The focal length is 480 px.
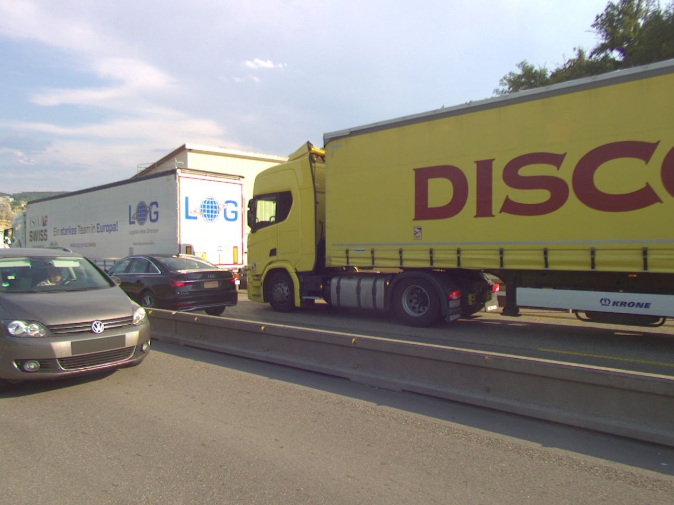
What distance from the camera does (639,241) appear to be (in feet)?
23.1

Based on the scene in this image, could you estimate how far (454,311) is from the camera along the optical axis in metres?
8.98

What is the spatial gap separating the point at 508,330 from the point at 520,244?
1.57 meters

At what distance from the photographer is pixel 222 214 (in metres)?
15.4

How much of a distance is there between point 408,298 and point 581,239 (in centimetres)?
325

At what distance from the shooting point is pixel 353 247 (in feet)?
33.1

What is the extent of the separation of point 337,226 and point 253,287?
10.2 feet

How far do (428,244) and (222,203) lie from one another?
8555 millimetres

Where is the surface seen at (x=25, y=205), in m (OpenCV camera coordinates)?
(-15.20, -2.24, 22.52)

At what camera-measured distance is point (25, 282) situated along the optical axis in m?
6.83

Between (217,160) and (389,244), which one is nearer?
(389,244)

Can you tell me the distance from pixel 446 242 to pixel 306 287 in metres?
3.59

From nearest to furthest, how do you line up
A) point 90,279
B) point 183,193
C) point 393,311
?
1. point 90,279
2. point 393,311
3. point 183,193

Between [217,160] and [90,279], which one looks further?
[217,160]

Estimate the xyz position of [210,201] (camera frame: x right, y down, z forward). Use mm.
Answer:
(-4054, -1599, 15097)

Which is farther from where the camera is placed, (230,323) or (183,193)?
(183,193)

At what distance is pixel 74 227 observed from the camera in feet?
61.8

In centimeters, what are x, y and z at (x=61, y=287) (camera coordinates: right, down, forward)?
(-359, 44, 603)

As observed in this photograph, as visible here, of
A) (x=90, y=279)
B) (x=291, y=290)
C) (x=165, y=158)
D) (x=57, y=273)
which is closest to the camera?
(x=90, y=279)

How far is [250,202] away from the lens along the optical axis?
12.0 meters

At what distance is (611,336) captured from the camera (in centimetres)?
755

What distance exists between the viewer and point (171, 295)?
930 cm

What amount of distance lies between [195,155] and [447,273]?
89.5 ft
